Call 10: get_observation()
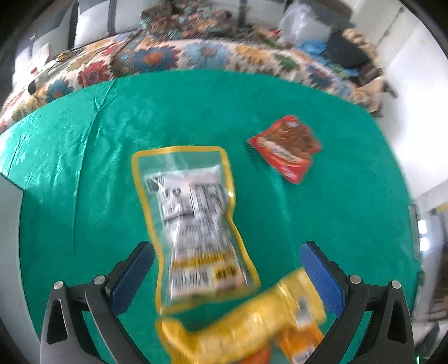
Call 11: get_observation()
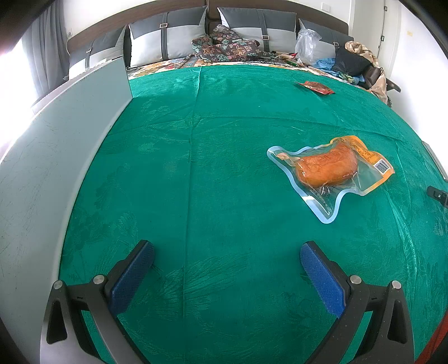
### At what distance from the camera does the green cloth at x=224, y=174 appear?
5.9 inches.

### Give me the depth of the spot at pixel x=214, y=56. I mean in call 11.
27.2 inches.

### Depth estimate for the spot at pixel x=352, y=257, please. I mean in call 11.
4.0 inches.

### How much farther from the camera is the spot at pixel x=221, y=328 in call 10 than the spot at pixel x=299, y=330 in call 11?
1.4 inches.

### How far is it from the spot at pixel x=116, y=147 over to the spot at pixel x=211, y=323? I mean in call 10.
8.4 inches.

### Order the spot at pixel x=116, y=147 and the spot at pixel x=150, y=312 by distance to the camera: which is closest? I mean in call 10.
The spot at pixel x=150, y=312.

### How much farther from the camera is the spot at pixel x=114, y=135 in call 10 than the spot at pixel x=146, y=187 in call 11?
1.2 inches.

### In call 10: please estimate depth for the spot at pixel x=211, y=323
4.8 inches.

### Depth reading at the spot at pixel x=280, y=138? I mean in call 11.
7.3 inches.

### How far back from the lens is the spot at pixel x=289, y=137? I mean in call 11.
7.3 inches.

